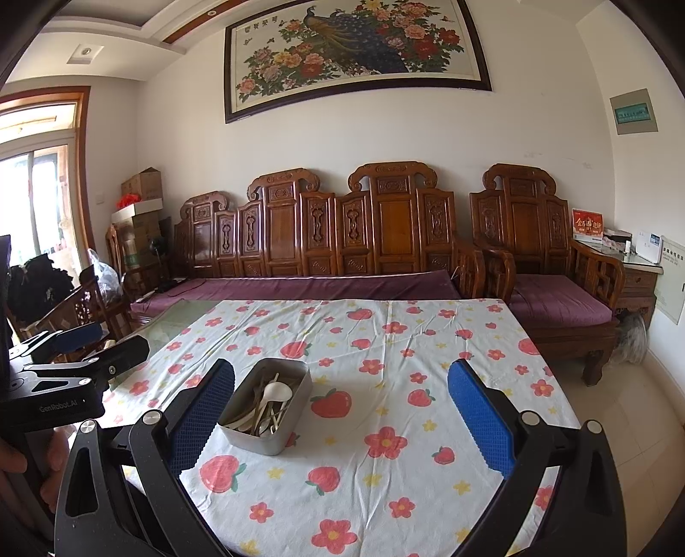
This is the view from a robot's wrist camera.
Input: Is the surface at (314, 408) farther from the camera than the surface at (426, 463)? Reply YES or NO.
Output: YES
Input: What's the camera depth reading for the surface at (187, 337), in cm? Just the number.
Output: 76.1
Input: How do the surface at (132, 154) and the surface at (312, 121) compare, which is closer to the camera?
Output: surface at (312, 121)
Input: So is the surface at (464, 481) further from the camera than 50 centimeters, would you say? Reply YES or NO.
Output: NO
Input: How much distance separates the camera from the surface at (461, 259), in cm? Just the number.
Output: 115.9
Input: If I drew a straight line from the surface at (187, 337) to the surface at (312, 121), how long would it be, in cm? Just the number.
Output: 142.1
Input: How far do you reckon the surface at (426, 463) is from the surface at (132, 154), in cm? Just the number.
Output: 308.4
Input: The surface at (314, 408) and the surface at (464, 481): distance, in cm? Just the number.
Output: 30.4
